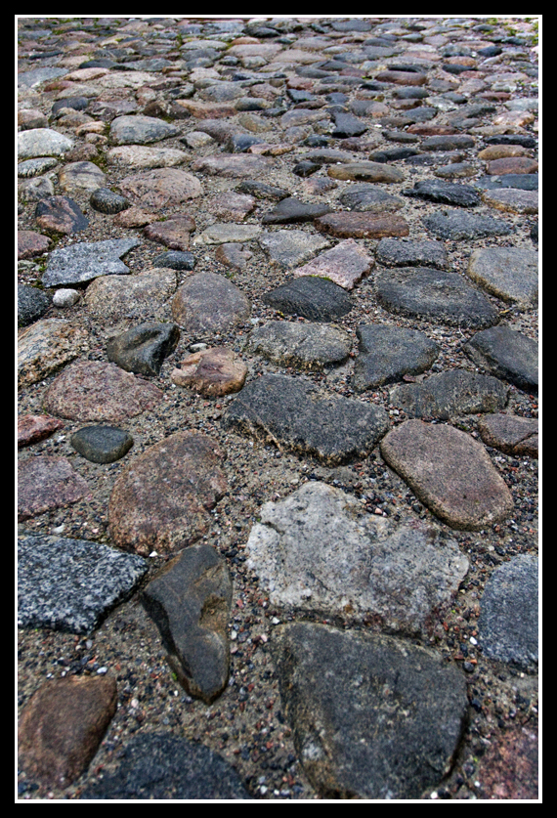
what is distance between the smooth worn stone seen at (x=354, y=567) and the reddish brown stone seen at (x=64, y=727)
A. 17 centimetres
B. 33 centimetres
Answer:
B. 33 centimetres
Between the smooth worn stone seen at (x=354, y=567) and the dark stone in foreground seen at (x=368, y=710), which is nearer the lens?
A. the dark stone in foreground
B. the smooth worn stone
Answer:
A. the dark stone in foreground
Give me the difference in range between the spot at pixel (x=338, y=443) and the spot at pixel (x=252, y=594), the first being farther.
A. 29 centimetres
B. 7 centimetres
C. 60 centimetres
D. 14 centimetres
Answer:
D. 14 centimetres
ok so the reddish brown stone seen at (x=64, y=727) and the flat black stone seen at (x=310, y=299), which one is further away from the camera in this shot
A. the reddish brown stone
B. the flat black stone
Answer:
B. the flat black stone
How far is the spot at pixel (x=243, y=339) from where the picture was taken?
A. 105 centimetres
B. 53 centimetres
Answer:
A. 105 centimetres
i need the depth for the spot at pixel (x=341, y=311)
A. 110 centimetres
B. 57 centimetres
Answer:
A. 110 centimetres
